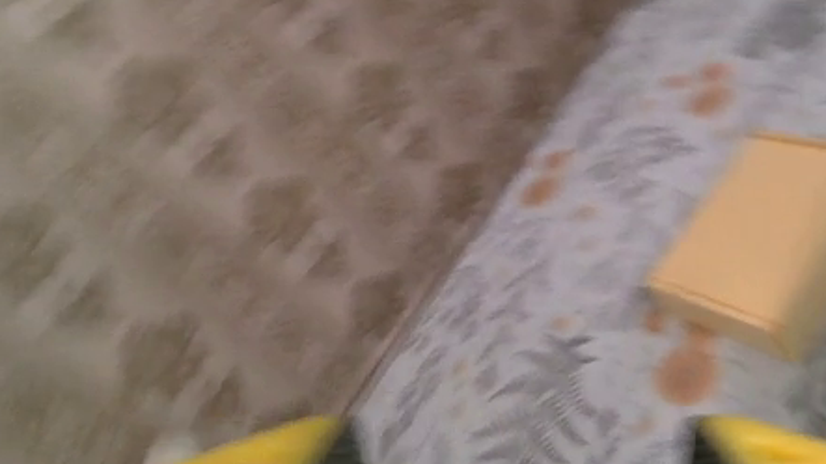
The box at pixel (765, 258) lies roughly 41.6 cm from the fingertips.
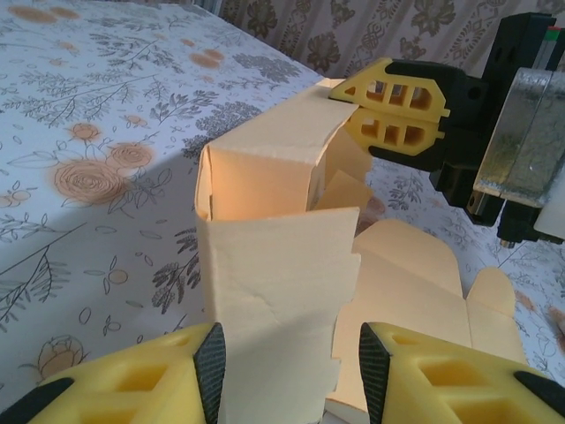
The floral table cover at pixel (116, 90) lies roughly 30.5 cm from the fingertips.
